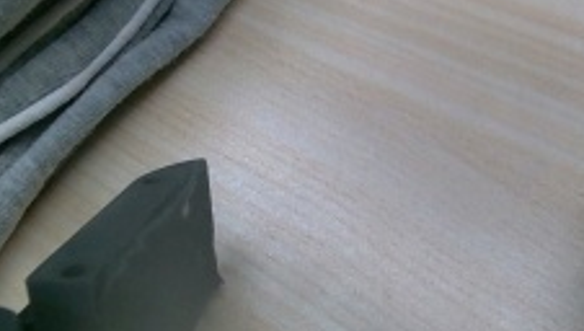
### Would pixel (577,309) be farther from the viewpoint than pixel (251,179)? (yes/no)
No

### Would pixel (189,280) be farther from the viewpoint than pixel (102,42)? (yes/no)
No

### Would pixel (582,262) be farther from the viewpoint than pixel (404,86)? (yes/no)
No

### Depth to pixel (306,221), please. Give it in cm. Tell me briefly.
The distance between the lens and pixel (306,221) is 11 centimeters.

